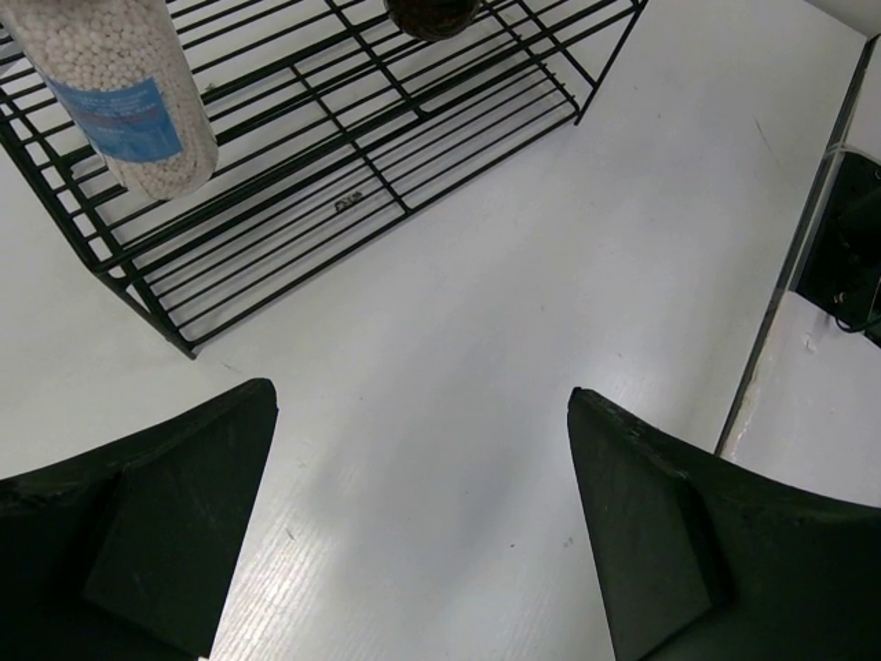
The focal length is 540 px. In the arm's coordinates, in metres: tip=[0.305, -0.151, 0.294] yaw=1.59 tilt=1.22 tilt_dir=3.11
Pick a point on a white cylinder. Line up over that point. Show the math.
White cylinder: at (108, 55)
Where the gripper would land: (382, 477)
Offset right in the image ≈ -0.122 m
Offset up in the image ≈ 0.139 m
Image right, in the arm's axes = (cos(yaw), sin(yaw)) = (cos(1.59), sin(1.59)) = (-0.019, 1.000)
Image up, in the arm's axes = (-sin(yaw), cos(yaw)) = (-1.000, -0.019)
Move = offset right × image right + offset up × image up = -0.122 × (-0.019, 1.000) + 0.139 × (-1.000, -0.019) = (-0.137, -0.125) m
Target = tip + move = (0.305, -0.151) + (-0.137, -0.125) = (0.168, -0.276) m
Distance to move = √((-0.137)² + (-0.125)²) = 0.185 m
Lined up already (within 0.02 m)? 0.185 ≥ 0.02, so no
